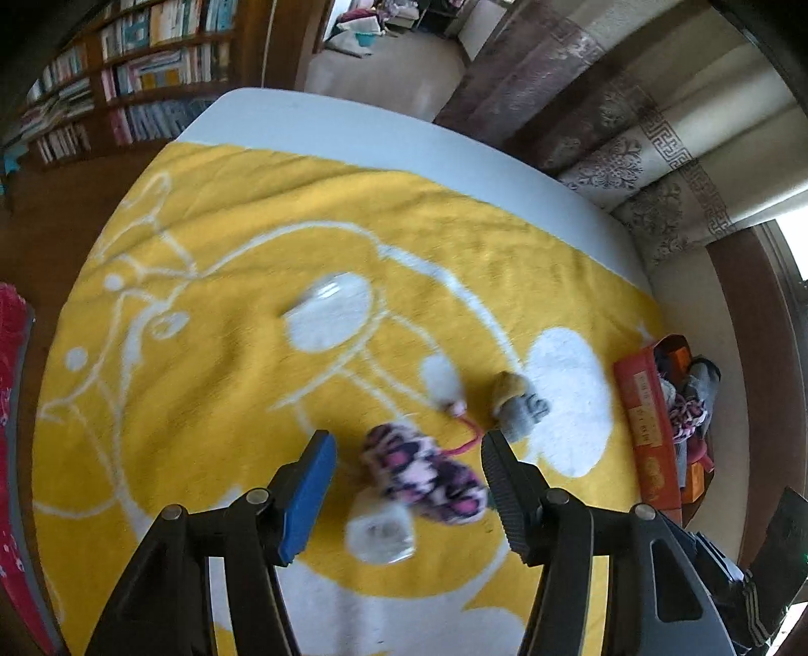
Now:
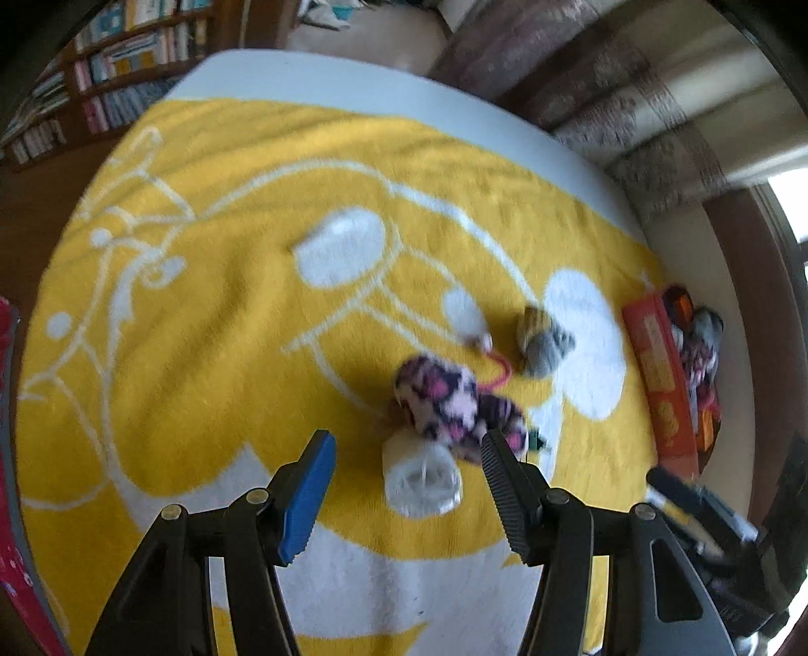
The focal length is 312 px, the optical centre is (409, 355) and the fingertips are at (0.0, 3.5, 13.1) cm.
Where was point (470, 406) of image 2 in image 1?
[427, 474]
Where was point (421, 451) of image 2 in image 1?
[381, 509]
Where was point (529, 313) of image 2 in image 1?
[505, 378]
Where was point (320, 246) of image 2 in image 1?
[309, 311]
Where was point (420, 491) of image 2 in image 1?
[378, 544]
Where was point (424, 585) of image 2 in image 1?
[386, 619]
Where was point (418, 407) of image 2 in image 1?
[379, 472]
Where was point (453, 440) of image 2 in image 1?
[410, 501]
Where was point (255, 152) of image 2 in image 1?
[254, 210]
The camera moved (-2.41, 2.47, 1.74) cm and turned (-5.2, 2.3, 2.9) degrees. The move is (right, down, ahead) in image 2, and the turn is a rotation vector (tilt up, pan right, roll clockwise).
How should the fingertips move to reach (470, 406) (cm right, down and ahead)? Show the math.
Same point in image 1: (427, 474)
Lens distortion: small
Without the rotation = (427, 474) rotated by (5.2, -2.3, -2.9) degrees = (419, 442)
Parallax in x = 419 - 470 = -51 px
Pixels from centre = 419 - 409 = 10 px
Depth = (focal length · move right - pixels from centre · move ahead) / parallax = (312 · (-2.41) - 10 · 1.74) / (-51) = (-751.92 - 17.4) / (-51) = -769.32 / (-51) = 15.1 cm
Right of the camera ≈ 3.1 cm
Down from the camera ≈ 2.5 cm
From the fingertips = (right, down, depth) - fingertips = (3.1, 2.5, 15.1) - (0.0, 3.5, 13.1) = (3.1, -1.0, 2.0) cm
Between the fingers? no
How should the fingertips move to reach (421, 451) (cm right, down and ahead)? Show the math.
Same point in image 1: (381, 509)
Lens distortion: too large to triangulate
Depth by eye ≈ 13.8 cm
Right of the camera ≈ 0.6 cm
Down from the camera ≈ 4.4 cm
From the fingertips = (right, down, depth) - fingertips = (0.6, 4.4, 13.8) - (0.0, 3.5, 13.1) = (0.6, 0.9, 0.7) cm
Between the fingers? maybe
